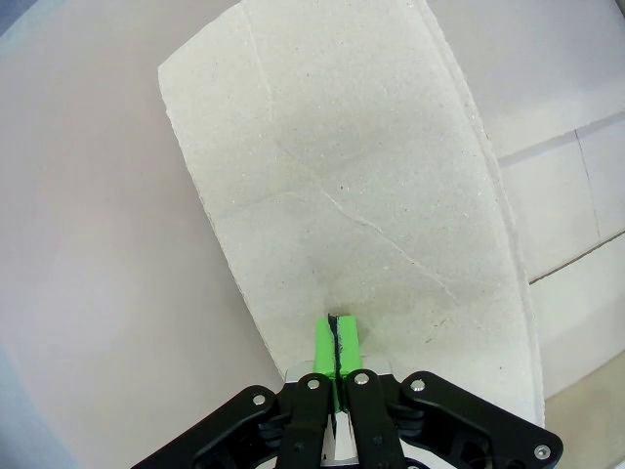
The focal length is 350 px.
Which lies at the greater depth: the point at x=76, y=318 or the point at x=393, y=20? The point at x=76, y=318 is further.
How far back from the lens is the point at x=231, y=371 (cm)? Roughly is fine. About 26 cm from the camera.
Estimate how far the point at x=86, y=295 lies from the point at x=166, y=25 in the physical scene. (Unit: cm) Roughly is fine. Around 23 cm.
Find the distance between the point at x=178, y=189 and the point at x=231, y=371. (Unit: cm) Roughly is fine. I'd say 15 cm.
